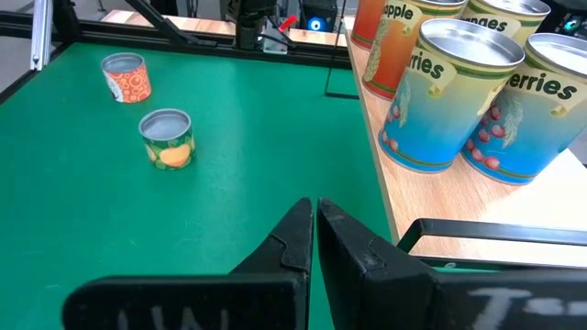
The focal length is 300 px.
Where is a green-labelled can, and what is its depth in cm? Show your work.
Position in the image: (166, 125)
Edge pixels: (162, 109), (173, 169)
Size in the image = sqrt((173 - 162)^2 + (169 - 109)^2) = 61 px
Physical size: about 8.3 cm
Distance from the camera = focal length * physical size / size in the image = 300 * 8.3 / 61 = 40.8 cm
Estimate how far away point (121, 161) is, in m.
0.407
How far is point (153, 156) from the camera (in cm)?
39.1
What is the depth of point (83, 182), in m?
0.377
